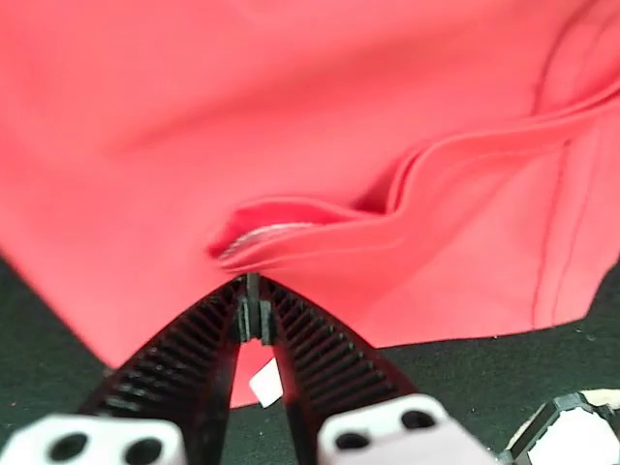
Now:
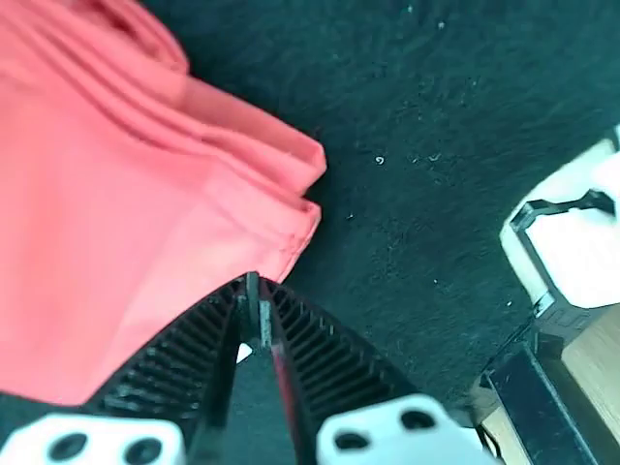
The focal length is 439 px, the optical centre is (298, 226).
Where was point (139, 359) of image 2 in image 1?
on the gripper
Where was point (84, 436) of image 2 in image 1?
on the gripper
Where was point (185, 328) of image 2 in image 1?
on the gripper
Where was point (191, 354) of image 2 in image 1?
on the gripper
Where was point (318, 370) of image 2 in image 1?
on the gripper
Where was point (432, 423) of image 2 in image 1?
on the gripper
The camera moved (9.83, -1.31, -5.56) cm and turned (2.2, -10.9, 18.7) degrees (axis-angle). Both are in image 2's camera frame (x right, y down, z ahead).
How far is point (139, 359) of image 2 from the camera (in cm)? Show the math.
Same point in image 1: it moves with the camera, so can't triangulate
Depth by eye ~ 9.3 cm
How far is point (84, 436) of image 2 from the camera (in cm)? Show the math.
Same point in image 1: it moves with the camera, so can't triangulate
Depth by eye ~ 7.2 cm
